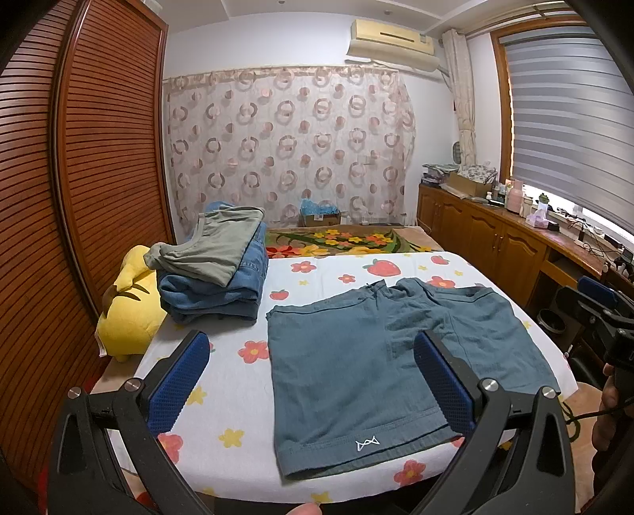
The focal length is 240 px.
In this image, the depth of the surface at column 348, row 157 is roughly 193.9 cm.
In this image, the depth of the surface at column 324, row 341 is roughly 30.6 cm.
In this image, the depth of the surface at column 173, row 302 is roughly 29.2 cm.
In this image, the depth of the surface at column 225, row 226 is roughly 39.9 cm.
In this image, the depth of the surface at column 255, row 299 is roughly 33.8 cm.
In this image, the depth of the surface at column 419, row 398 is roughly 21.4 cm.
